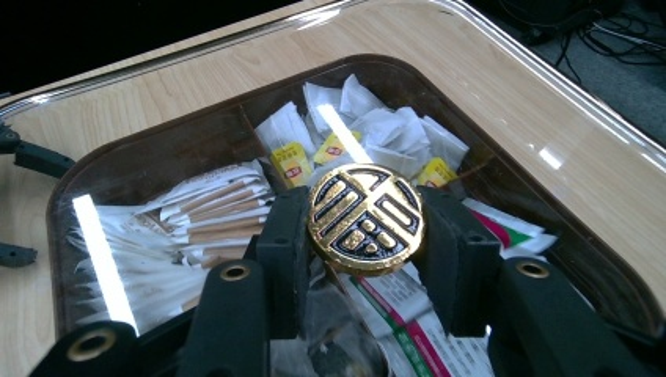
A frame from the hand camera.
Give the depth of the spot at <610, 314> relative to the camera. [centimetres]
Depth: 17.2 cm.
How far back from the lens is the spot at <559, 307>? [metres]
That's 0.057 m.
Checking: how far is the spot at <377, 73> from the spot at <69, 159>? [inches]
Best guess: 9.9 in.
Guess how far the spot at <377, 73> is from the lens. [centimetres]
Roughly 27.1 cm.
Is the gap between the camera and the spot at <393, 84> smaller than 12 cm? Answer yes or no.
No.
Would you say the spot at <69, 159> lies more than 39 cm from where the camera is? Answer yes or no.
No.
